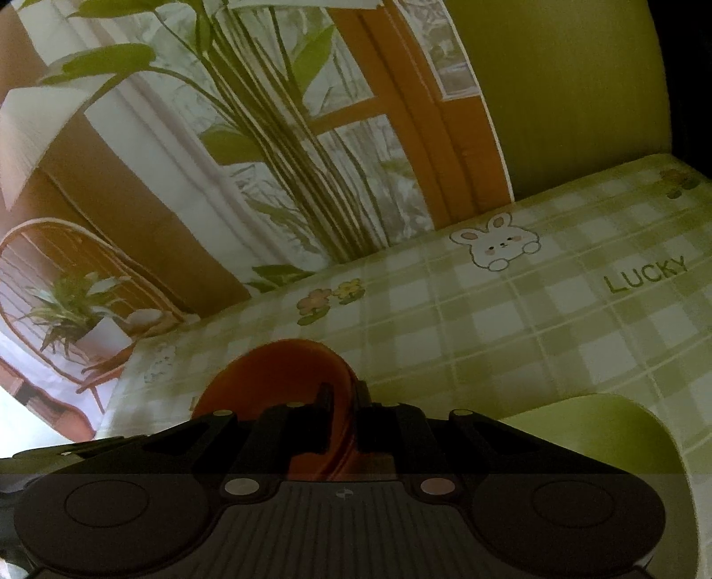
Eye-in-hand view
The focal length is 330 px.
How far into the scene is the surface at <554, 165>, counting from the camera?
[A] 0.316 metres
[B] 0.453 metres

[A] 0.316 metres

what is distance of the surface at <319, 145> to the camera
[A] 0.326 metres
[B] 0.182 metres

[A] 0.326 metres

Give me the range from the camera to the surface at <126, 252>.
[A] 0.136 metres
[B] 0.403 metres
[C] 0.234 metres

[B] 0.403 metres

Estimate the distance that separates the surface at <236, 273> and the surface at <319, 145>.
[A] 0.222 metres
[B] 0.149 metres

[A] 0.222 metres

Looking at this photo, what's the depth of the surface at <339, 119>?
[A] 0.304 metres
[B] 0.134 metres
[C] 0.202 metres

[A] 0.304 metres

